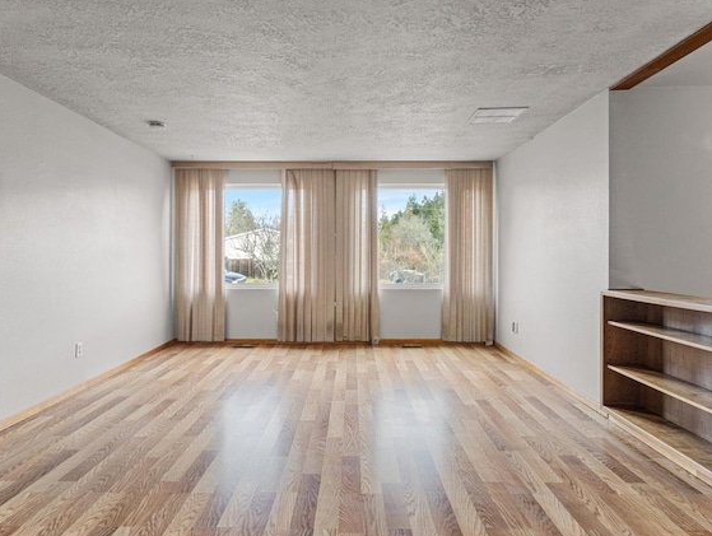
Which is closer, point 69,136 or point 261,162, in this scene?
point 69,136

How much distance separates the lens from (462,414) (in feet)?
12.4

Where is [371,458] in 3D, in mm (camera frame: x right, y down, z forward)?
(88, 1128, 2922)

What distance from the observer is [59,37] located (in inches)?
110

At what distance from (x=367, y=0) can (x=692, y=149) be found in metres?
2.93

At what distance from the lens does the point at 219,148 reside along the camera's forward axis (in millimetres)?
5773

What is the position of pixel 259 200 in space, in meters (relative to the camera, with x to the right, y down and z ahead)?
(-1.39, -0.97, 6.96)

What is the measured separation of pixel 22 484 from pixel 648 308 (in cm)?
417

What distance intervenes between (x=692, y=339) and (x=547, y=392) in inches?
63.8

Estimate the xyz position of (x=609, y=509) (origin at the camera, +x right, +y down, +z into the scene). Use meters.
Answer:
(1.20, 1.15, 2.38)

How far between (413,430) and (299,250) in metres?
3.81

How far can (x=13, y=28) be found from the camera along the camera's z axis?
8.79 ft

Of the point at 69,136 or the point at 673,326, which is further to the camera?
the point at 69,136

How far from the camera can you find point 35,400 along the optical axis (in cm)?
375

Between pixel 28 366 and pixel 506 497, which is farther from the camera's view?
pixel 28 366

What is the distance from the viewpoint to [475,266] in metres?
6.80

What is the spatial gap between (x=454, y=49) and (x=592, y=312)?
2.38m

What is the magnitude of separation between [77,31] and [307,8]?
135 cm

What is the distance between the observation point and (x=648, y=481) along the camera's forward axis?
2.69 metres

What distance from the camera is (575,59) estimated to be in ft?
10.5

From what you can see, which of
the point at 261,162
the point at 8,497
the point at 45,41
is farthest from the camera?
the point at 261,162

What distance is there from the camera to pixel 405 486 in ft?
8.42

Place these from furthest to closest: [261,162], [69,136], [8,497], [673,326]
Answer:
[261,162]
[69,136]
[673,326]
[8,497]
